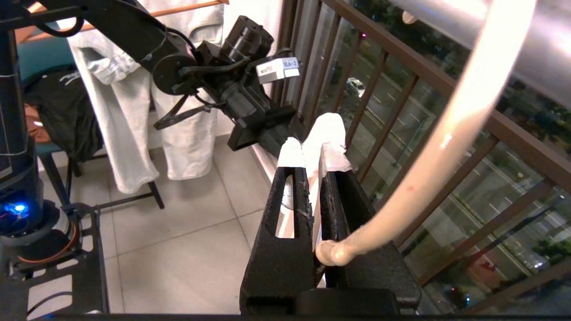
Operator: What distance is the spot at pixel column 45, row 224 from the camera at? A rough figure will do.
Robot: It's roughly 41 centimetres from the lens.
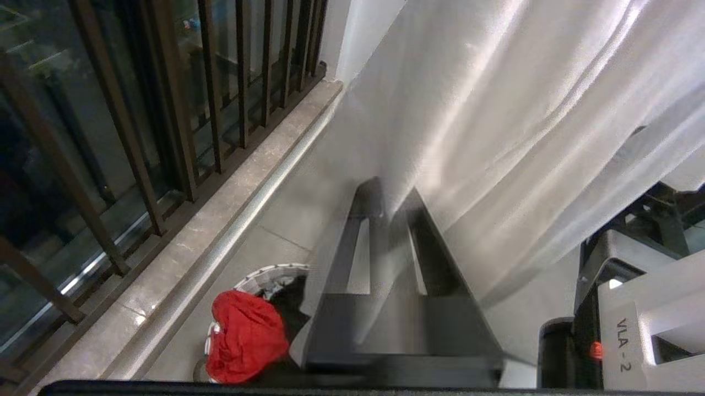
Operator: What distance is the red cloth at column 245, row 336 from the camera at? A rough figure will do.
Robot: It's roughly 78 centimetres from the lens.
